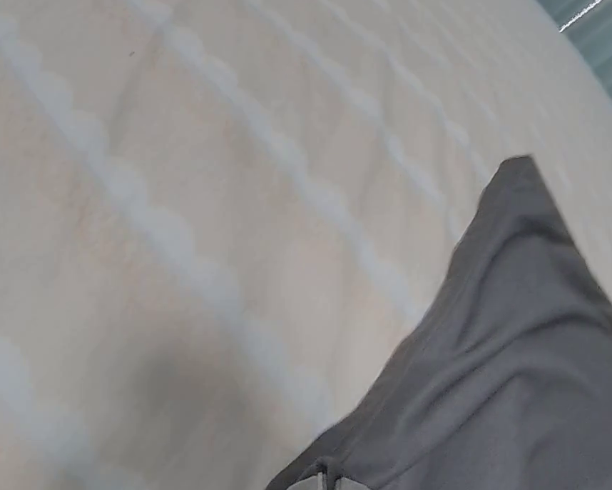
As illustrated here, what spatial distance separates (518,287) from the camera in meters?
0.220

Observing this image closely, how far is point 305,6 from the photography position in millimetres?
260

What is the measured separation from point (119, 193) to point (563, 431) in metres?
0.293

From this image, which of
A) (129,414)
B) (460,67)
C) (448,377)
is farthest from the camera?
(460,67)

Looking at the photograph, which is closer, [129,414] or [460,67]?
[129,414]

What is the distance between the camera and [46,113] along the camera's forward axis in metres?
0.138

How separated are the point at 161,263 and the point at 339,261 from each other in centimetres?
8.1

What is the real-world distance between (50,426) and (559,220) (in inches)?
14.24

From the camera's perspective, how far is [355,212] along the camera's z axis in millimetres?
194

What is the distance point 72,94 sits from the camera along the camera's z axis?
0.147 metres

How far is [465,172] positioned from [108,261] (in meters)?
0.242

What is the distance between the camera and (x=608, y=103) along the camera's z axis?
832 mm

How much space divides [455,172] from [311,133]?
0.118 m

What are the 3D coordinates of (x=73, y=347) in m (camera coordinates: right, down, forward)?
(-0.079, 0.033, 0.111)

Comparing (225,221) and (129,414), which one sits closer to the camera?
(129,414)

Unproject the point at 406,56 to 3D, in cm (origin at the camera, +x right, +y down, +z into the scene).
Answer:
(8.4, -16.3, 29.7)

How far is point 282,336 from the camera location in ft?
0.485

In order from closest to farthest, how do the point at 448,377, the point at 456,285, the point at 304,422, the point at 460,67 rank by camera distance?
the point at 304,422, the point at 448,377, the point at 456,285, the point at 460,67

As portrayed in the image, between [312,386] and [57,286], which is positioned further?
[312,386]

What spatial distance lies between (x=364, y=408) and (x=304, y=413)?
2.8cm

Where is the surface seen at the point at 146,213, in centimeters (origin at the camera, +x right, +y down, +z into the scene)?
(-6.3, -1.4, 14.2)

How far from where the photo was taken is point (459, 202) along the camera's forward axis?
0.244m

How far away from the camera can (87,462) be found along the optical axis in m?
0.099
